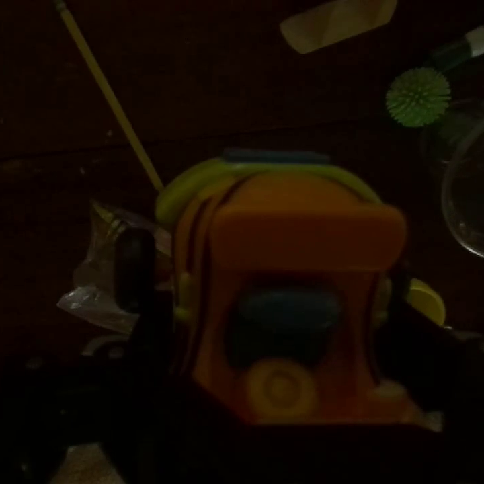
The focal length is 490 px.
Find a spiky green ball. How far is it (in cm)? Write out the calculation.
Location: (418, 97)
Edges: (405, 71), (431, 124)
Size in the image = sqrt((431 - 405)**2 + (124 - 71)**2) = 59 px
Real size ~ 4.0 cm
Distance = focal length * real size / size in the image = 490 * 4.0 / 59 = 33.2 cm
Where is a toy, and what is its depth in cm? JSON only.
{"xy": [289, 236], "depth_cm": 11.8}
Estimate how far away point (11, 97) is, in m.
0.38
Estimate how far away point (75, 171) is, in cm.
40.5
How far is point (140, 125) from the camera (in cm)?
38.3
